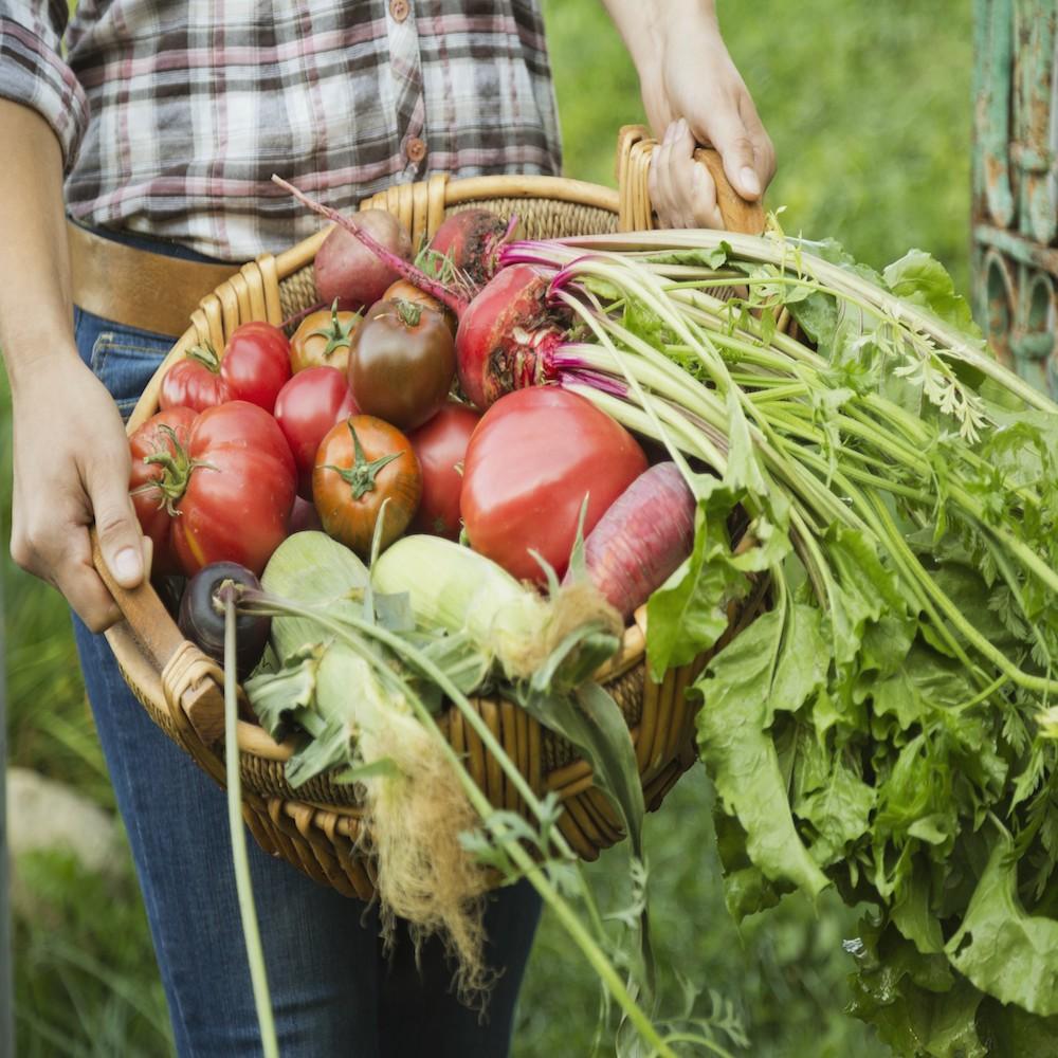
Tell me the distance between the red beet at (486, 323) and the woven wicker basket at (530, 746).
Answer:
10.7 inches
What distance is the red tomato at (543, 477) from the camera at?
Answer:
39.5 inches
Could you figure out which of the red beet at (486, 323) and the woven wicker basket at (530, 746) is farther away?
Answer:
The red beet
